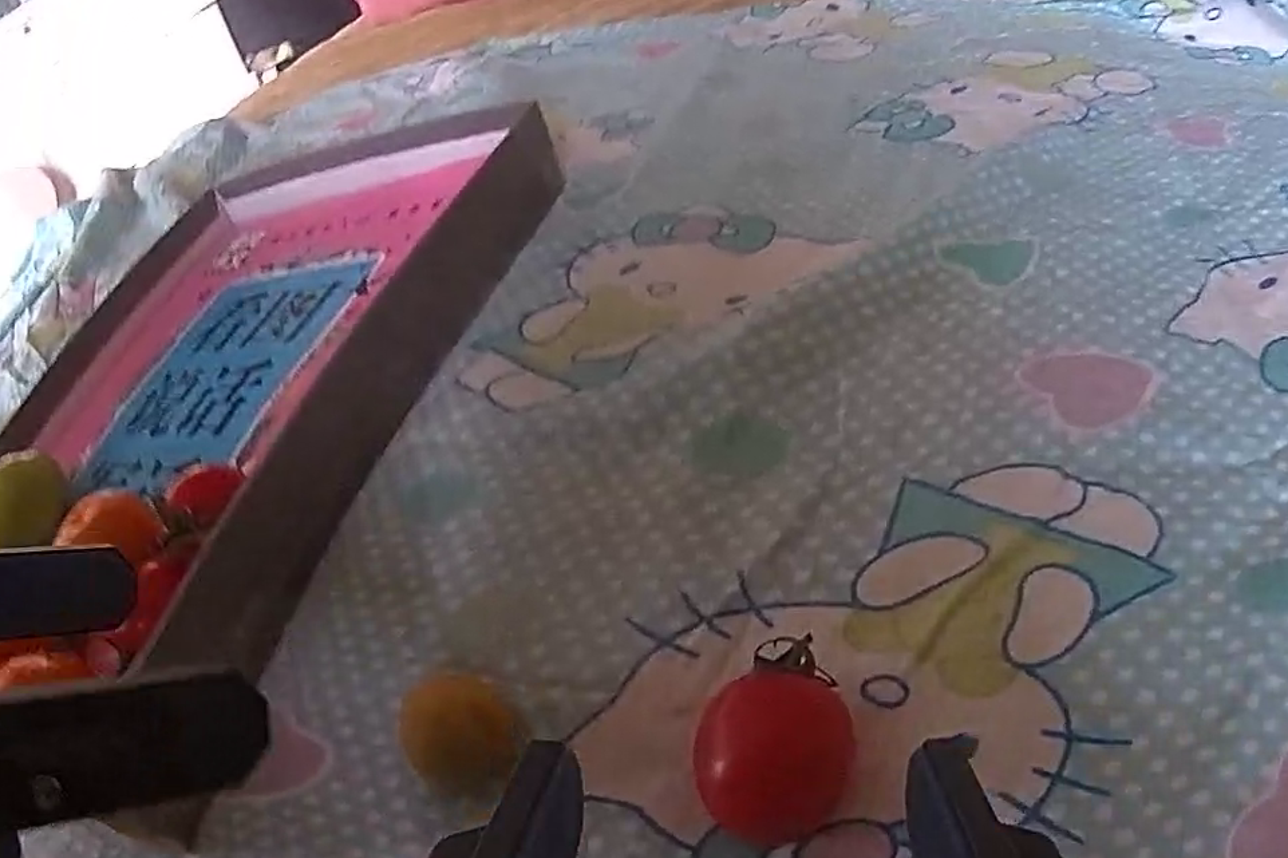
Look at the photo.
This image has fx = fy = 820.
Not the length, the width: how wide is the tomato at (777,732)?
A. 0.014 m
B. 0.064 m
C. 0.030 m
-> C
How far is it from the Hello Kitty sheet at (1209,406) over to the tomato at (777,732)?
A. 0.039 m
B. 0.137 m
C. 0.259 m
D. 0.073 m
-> B
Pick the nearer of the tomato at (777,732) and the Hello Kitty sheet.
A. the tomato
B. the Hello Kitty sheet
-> A
